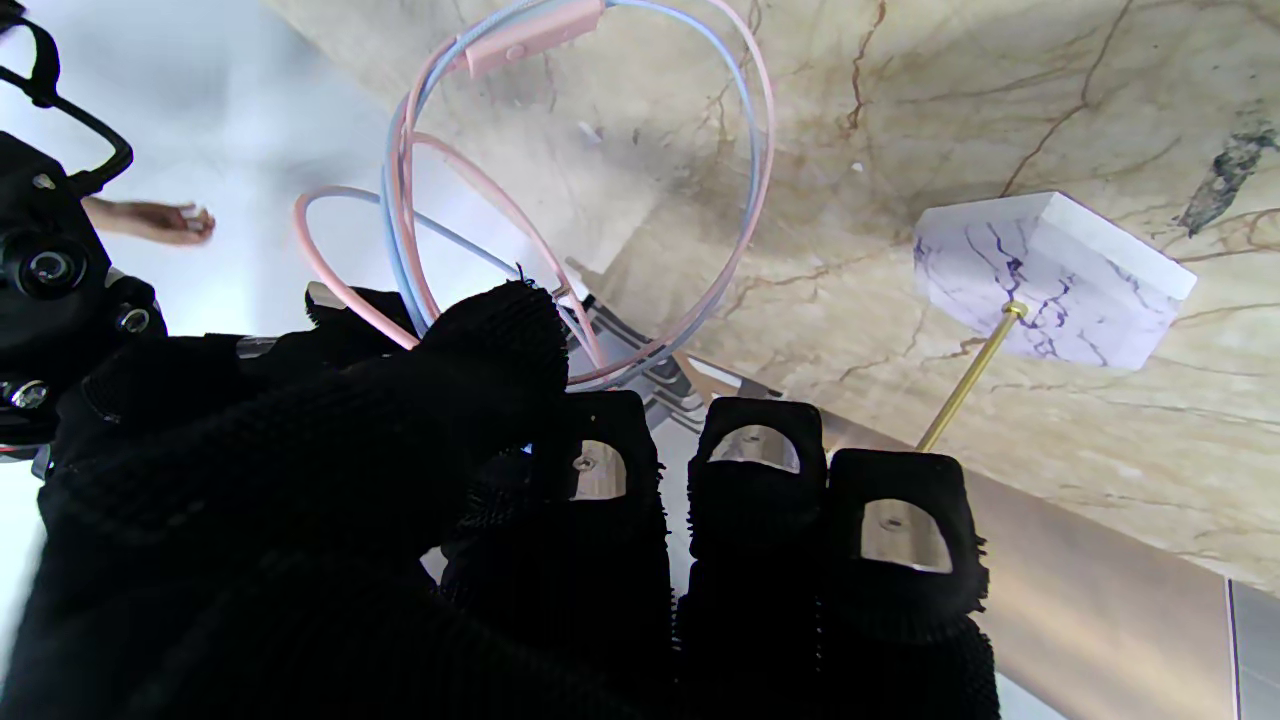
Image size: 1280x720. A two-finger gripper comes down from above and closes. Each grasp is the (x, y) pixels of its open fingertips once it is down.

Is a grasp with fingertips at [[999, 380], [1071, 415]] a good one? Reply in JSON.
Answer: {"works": false, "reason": "misses"}

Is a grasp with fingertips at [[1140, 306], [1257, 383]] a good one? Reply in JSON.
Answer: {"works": false, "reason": "finger_hits_object"}

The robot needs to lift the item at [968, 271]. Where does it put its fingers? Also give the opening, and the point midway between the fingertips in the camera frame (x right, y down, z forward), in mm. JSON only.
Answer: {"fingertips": [[946, 345], [1015, 377]], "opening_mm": 26, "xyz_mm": [138, -7, 212]}

